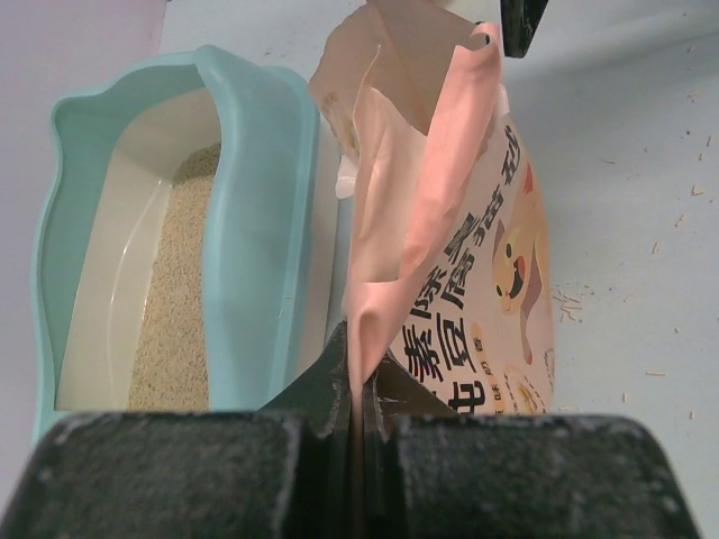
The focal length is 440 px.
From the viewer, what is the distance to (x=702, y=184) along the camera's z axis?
0.319 metres

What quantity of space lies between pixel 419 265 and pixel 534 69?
1.222ft

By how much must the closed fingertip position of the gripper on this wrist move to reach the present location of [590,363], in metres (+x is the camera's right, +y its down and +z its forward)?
(0.174, 0.051, 0.181)

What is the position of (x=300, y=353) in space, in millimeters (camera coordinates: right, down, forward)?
(-53, 67, 369)

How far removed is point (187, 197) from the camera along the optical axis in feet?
1.920

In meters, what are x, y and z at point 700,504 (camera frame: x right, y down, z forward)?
(0.220, 0.151, 0.285)

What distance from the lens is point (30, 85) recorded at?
21.38 inches

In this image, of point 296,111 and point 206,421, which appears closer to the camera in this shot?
point 206,421

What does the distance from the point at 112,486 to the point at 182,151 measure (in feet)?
2.040

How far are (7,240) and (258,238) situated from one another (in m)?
0.379

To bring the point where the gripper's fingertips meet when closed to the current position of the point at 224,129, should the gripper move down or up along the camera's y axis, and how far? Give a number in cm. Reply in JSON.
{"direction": "up", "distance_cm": 13.1}

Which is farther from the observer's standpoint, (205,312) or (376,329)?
(205,312)

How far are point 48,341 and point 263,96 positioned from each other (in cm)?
35.8

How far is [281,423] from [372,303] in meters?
0.063

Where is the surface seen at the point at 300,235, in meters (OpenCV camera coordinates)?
(-0.053, -0.032, 0.369)

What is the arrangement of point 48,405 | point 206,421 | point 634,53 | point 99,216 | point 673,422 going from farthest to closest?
point 99,216, point 48,405, point 634,53, point 673,422, point 206,421

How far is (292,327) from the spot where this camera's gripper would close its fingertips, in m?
0.218

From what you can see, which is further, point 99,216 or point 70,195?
point 99,216

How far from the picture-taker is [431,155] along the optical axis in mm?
114

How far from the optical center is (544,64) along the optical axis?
39.3 centimetres

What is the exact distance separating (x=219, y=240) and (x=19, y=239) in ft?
1.210

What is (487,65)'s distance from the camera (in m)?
0.114

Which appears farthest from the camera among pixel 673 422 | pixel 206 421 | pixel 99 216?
pixel 99 216

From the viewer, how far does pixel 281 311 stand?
0.362 metres

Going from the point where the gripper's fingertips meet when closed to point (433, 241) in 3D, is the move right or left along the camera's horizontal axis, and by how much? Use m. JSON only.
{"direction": "right", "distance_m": 0.019}

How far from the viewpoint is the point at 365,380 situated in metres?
0.096

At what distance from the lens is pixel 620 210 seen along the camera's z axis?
1.119 feet
